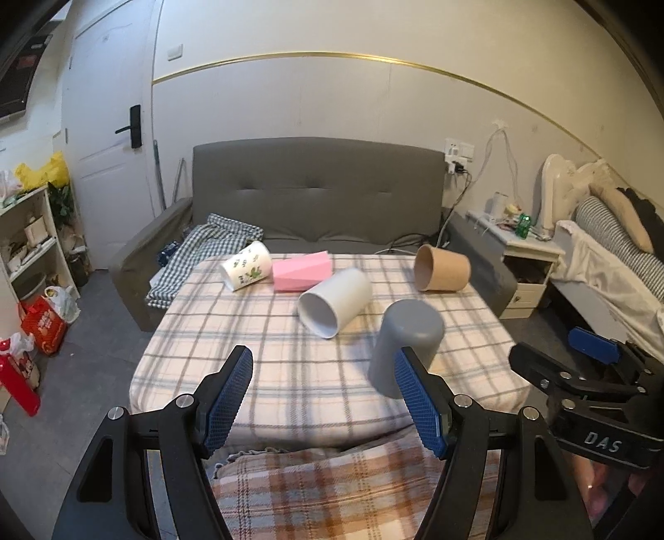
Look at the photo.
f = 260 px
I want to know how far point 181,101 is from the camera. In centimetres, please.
Approximately 87.6 centimetres
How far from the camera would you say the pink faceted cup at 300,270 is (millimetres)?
Approximately 415 millimetres
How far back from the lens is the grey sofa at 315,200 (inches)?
Approximately 41.0 inches
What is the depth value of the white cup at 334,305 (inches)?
Approximately 12.6 inches
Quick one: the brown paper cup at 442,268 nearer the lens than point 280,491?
Nope
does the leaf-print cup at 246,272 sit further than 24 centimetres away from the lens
Yep
